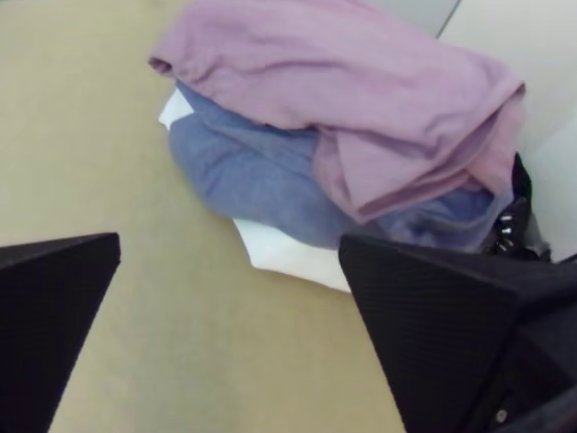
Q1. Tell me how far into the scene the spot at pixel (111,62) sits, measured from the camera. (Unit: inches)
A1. 14.0

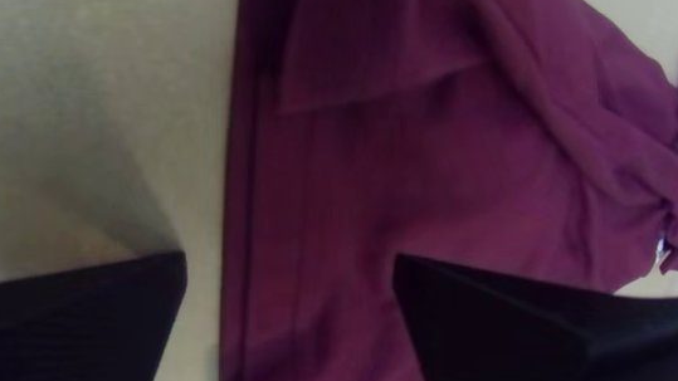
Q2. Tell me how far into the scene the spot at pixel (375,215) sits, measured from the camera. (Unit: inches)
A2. 5.2

